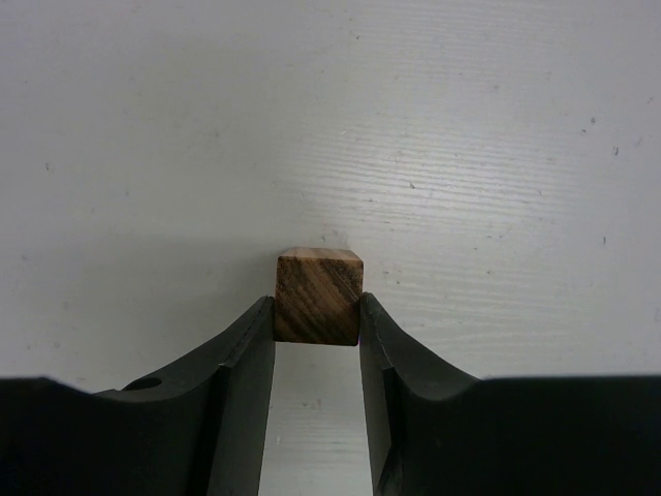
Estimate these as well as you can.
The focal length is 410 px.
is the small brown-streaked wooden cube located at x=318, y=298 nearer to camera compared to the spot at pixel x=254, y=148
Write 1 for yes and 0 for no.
1

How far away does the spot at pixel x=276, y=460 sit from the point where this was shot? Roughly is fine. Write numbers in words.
twenty centimetres

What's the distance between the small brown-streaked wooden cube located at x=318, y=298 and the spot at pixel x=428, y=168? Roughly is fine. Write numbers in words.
nine centimetres

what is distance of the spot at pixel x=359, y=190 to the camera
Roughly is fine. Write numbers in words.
nineteen centimetres

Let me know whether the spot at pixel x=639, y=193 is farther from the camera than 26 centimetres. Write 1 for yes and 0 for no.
0

